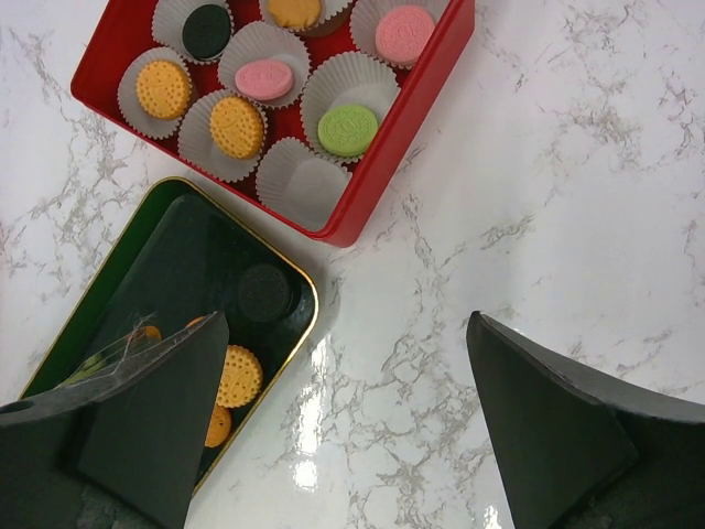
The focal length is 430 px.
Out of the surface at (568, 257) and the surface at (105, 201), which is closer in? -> the surface at (568, 257)
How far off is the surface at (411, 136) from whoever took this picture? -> ~0.310 meters
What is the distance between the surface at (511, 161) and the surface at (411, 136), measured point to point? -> ~0.073 meters
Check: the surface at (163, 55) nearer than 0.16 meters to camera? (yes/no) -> no
